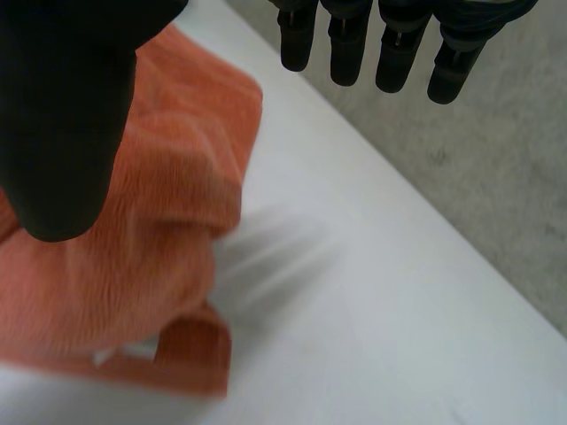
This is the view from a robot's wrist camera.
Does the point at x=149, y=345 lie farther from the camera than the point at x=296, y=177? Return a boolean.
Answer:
False
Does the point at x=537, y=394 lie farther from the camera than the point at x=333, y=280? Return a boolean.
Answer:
True
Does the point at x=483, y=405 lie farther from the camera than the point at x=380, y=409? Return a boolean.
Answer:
True
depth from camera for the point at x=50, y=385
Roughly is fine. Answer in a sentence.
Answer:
The point at x=50, y=385 appears at a camera distance of 17 cm.
